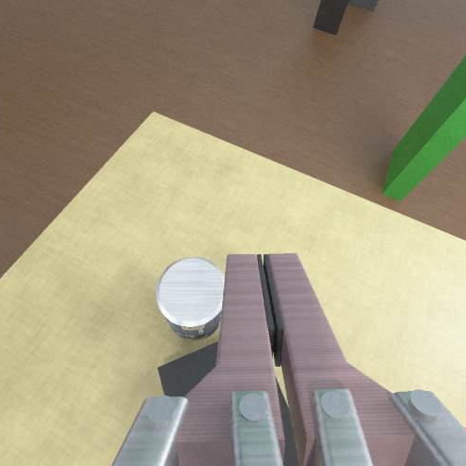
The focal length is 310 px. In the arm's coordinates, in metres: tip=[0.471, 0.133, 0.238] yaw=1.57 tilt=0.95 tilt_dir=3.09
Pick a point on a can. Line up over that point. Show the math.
Can: pixel (191, 297)
Going straight down, the gripper lands at: (224, 355)
Error right in the image ≈ -0.036 m
Error up in the image ≈ 0.049 m
Image right, in the arm's axes = (cos(yaw), sin(yaw)) = (cos(1.57), sin(1.57)) = (0.001, 1.000)
Image up, in the arm's axes = (-sin(yaw), cos(yaw)) = (-1.000, 0.001)
Move = error right · image right + error up · image up = -0.036 · (0.001, 1.000) + 0.049 · (-1.000, 0.001) = (-0.049, -0.036) m
Target = tip + move = (0.471, 0.133) + (-0.049, -0.036) = (0.422, 0.097) m
Length of the move = √((-0.049)² + (-0.036)²) = 0.061 m
Lined up already (within 0.02 m)? 0.061 ≥ 0.02, so no
